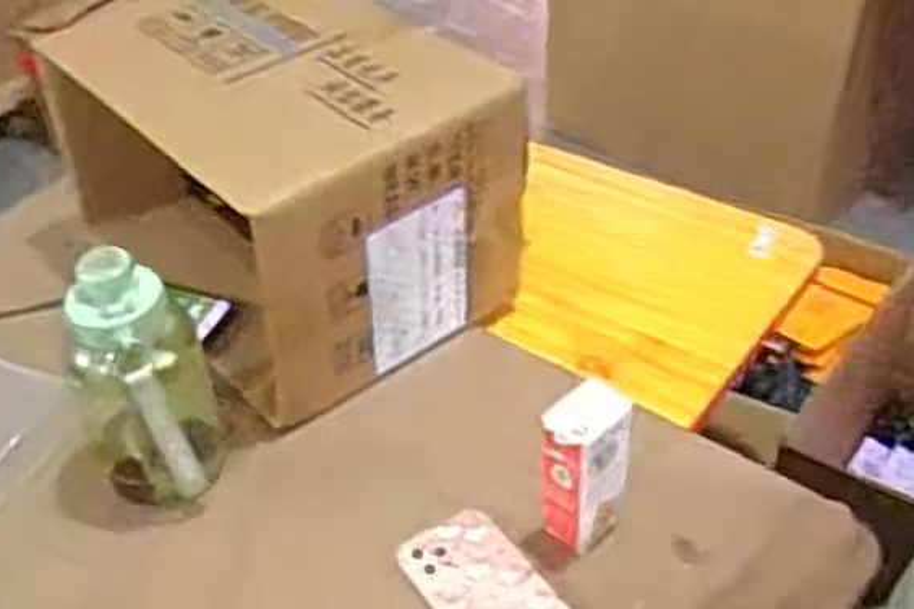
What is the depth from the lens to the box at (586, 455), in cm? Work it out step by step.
Opposite edges: (589, 377), (576, 553)
Real size across the view ≈ 13.1 cm
Size in the image = √((589 − 576)² + (553 − 377)²) = 176 px
Focal length ≈ 1100 px
Distance = focal length × real size / size in the image = 1100 × 13.1 / 176 = 81.9 cm
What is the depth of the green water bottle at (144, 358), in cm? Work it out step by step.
Opposite edges: (97, 245), (182, 501)
Real size across the view ≈ 21.3 cm
Size in the image = √((182 − 97)² + (501 − 245)²) = 270 px
Distance = focal length × real size / size in the image = 1100 × 21.3 / 270 = 86.8 cm
